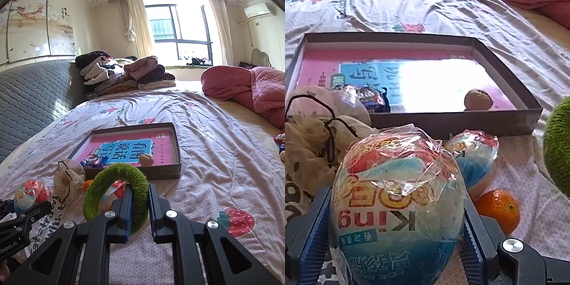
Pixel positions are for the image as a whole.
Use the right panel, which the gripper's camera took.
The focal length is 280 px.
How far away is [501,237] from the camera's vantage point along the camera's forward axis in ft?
0.281

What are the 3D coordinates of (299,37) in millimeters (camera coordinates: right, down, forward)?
(-224, -185, 426)

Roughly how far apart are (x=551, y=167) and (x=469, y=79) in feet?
0.919

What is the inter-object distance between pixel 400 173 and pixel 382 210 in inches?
0.56

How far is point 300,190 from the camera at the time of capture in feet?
0.699

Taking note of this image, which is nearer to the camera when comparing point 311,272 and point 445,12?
point 311,272

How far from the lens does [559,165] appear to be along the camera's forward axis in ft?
0.475

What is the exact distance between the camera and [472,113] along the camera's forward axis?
290 mm

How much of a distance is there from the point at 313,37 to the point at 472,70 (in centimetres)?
26.5

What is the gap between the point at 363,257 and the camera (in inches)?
3.24

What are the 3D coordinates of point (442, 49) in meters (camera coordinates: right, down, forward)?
(0.029, -0.165, 0.471)

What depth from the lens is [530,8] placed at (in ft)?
2.827

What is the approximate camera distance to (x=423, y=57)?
44.1cm

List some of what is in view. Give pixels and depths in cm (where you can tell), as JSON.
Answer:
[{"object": "walnut", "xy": [478, 99], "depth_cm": 32.2}, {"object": "ring", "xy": [563, 159]}, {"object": "beige drawstring pouch", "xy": [310, 146], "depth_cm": 21.7}, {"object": "tangerine", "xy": [498, 208], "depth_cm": 21.2}, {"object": "shallow brown box", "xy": [524, 123], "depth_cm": 32.2}]

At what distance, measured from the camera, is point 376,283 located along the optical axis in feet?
0.271

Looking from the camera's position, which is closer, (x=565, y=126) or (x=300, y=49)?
(x=565, y=126)

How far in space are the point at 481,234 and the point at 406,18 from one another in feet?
1.902

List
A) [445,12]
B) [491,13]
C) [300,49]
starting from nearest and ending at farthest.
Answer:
[300,49] < [445,12] < [491,13]
